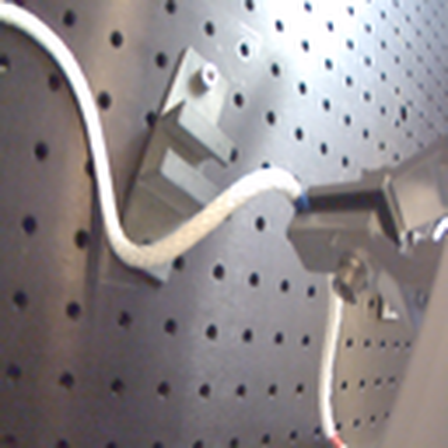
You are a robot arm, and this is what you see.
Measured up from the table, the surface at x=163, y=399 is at 0.0 in.
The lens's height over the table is 6.2 in.
